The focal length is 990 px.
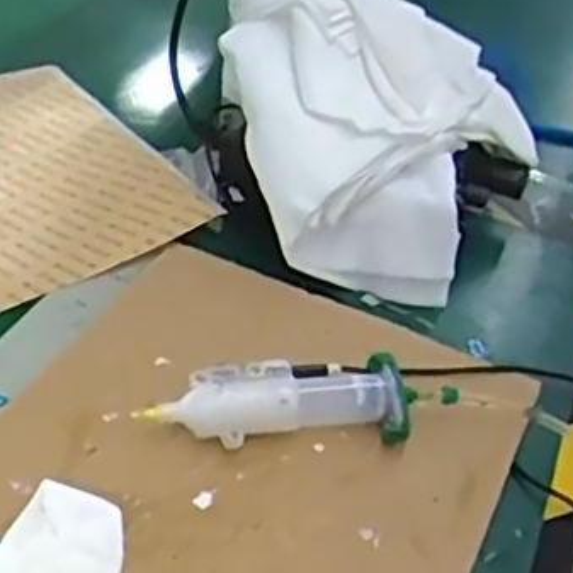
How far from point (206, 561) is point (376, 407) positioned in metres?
0.127

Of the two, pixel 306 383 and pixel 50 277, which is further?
pixel 50 277

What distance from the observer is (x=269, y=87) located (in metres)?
0.653

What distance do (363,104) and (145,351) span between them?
0.724 ft

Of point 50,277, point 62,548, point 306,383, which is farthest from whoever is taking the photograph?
point 50,277

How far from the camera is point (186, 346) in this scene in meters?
0.581

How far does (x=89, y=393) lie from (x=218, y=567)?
5.23 inches

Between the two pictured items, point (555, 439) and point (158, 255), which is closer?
point (555, 439)

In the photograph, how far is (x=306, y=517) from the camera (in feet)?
1.625

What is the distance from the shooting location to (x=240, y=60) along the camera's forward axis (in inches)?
26.23

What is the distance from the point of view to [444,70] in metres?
0.702

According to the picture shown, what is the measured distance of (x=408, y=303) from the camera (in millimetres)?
651

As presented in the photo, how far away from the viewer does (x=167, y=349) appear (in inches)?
22.87

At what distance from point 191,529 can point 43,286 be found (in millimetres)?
216

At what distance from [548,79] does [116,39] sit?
1.704ft

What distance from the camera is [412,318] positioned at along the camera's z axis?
0.648 metres

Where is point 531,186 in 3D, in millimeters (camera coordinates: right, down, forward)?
(192, -79, 781)

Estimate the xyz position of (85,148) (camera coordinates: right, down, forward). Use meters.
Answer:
(-0.155, -0.107, 0.765)

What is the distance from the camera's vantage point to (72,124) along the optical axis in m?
0.794

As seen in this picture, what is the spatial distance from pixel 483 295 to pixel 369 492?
0.804 ft

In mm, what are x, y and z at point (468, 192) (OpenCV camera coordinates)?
(128, -66, 698)

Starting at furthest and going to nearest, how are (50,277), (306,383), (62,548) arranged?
(50,277) → (306,383) → (62,548)

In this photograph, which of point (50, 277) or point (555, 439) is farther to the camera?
point (50, 277)
